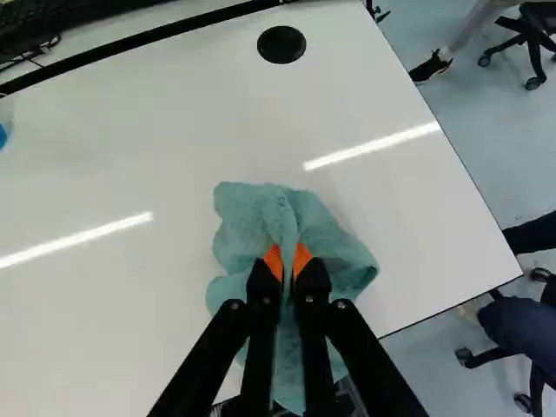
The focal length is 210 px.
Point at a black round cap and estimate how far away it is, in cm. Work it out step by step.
Position in the image: (281, 43)
Edges: (257, 45), (305, 45)
Size in pixels = 305 - 257 = 48 px
Real size ~ 8.7 cm
Distance from the camera = focal length * real size / size in pixels = 210 * 8.7 / 48 = 38.1 cm
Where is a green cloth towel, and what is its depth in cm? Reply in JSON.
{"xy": [273, 225], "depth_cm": 16.7}
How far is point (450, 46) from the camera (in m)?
1.133
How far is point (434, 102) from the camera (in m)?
1.259
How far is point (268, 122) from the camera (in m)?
0.340
